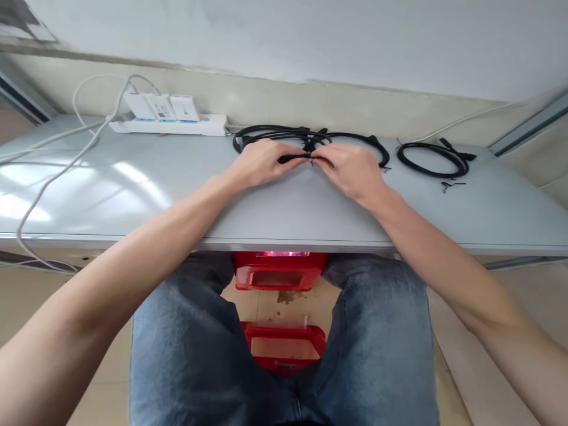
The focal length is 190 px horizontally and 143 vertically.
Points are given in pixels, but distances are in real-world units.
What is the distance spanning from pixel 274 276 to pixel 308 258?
36.9 cm

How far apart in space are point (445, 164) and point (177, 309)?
0.648m

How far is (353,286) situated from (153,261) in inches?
13.98

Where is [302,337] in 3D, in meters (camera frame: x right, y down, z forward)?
(0.068, 0.595, 0.680)

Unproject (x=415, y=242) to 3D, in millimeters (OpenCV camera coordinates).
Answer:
(179, 53, 251)

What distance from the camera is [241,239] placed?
0.280m

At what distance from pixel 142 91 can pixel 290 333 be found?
97.4 centimetres

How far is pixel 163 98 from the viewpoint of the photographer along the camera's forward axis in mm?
367

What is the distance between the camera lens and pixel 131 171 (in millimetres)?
647

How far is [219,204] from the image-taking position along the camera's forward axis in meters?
0.261

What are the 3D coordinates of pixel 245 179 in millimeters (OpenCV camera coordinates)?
(-55, -64, 272)

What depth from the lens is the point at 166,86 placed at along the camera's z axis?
40.4cm

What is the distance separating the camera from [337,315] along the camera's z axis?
1.344 ft

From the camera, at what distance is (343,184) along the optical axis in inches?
10.76

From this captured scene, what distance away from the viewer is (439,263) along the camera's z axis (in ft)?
0.777

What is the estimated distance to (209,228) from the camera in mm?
261
